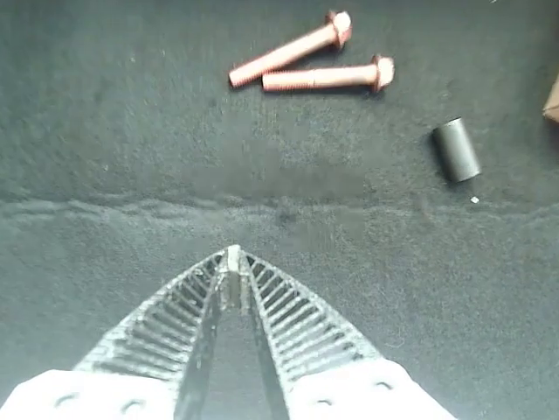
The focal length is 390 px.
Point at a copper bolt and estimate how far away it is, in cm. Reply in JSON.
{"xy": [336, 31], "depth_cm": 21.8}
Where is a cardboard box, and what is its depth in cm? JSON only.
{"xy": [552, 105], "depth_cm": 23.3}
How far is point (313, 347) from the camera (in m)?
0.088
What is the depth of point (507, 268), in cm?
23.4
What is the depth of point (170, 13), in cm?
22.2
